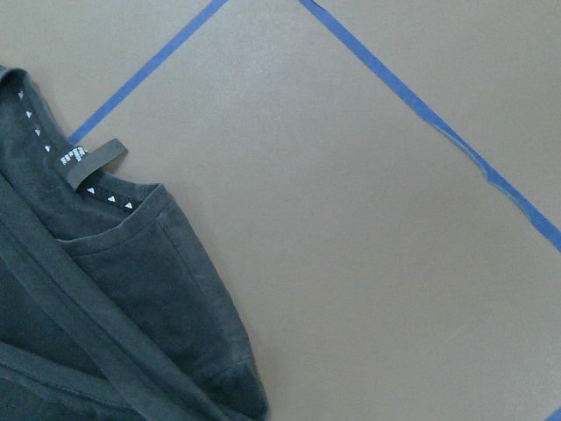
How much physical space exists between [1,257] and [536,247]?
16.26 inches

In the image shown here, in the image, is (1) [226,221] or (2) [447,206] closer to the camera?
(2) [447,206]

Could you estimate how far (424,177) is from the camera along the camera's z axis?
29.5 centimetres

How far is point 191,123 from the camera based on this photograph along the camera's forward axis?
1.097 feet

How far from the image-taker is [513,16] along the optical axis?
11.86 inches

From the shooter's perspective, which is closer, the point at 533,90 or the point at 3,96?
the point at 533,90

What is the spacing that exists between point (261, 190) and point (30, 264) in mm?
199

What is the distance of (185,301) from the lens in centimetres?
30.8

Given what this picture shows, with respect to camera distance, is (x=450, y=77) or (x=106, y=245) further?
(x=106, y=245)

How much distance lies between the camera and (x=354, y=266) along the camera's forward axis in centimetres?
29.5

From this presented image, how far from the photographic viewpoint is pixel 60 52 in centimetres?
36.7

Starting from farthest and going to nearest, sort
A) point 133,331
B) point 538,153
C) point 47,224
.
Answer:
point 47,224 > point 133,331 > point 538,153

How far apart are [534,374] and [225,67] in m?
0.318

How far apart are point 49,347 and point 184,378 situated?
116 millimetres

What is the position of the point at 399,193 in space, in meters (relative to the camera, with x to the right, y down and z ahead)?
(0.086, -0.012, 0.297)

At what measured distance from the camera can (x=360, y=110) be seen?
1.020ft

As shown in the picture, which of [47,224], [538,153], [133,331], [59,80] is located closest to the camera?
[538,153]

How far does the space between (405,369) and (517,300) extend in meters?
0.089

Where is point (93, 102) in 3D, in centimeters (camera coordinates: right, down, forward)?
(-16.4, -9.3, 35.4)

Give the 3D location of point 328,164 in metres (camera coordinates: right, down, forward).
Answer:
(0.036, -0.034, 0.309)

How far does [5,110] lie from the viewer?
0.357m

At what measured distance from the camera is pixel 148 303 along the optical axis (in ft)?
1.033
